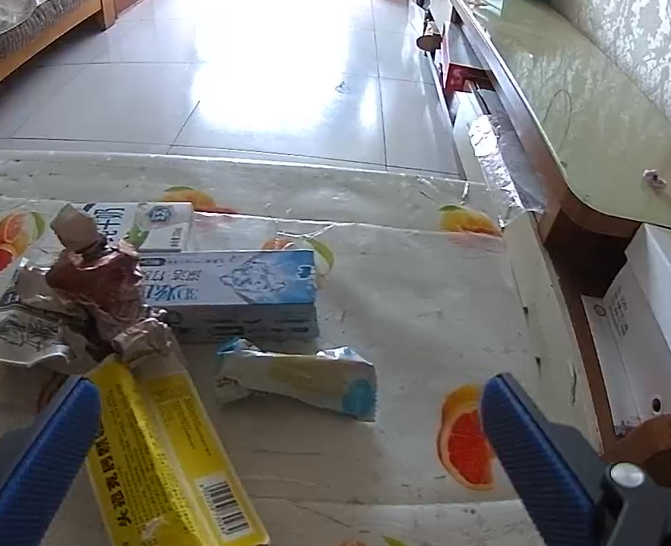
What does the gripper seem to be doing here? It seems to be reaching toward a small wrapped item among packages on a covered surface.
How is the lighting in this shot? Bright glare on the floor, dimmer foreground
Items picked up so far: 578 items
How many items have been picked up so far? 578 items
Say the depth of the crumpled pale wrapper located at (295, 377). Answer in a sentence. I'd estimate 25 cm.
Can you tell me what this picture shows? A two-fingered gripper hovers over a fruit-patterned cover holding a yellow package, blue-and-white boxes and crumpled wrappers, with a shiny tiled floor beyond.
